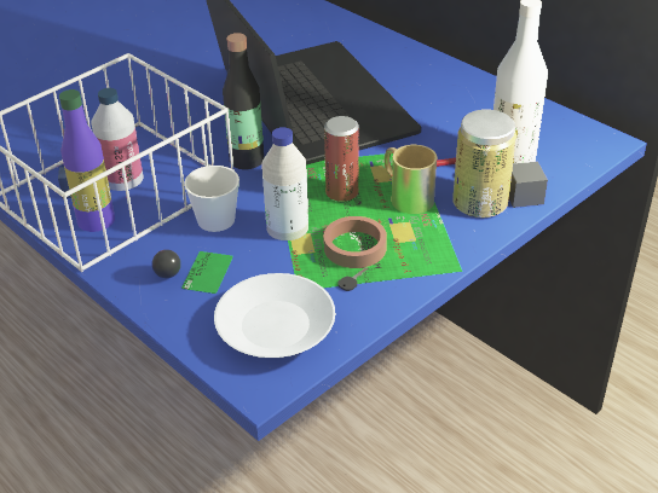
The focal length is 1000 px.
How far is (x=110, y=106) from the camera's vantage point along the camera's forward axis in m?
1.556

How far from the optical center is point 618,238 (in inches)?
74.99

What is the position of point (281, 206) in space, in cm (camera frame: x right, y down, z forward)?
(-7.1, -6.0, 148.6)

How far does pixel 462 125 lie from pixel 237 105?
0.363 m

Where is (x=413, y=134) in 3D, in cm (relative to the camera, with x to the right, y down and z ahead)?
(14.6, -19.4, 173.8)

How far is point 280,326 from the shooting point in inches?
54.36

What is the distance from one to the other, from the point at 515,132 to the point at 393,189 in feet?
0.689

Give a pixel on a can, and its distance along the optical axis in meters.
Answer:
[341,158], 1.541 meters

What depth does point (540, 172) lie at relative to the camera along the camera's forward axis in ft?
5.149

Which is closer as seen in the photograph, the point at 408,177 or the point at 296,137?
the point at 408,177

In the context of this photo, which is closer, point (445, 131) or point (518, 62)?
point (518, 62)

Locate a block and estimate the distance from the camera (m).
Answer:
[527,185], 1.557 m

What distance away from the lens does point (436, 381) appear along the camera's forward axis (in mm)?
2272

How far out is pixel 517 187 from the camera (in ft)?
5.107

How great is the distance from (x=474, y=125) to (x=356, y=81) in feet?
1.397

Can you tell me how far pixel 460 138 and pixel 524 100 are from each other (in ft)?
0.400

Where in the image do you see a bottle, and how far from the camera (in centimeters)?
(116, 139), 157.3 centimeters

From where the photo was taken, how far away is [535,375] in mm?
2281

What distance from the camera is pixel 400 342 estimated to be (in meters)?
2.367

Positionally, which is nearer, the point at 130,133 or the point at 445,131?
the point at 130,133
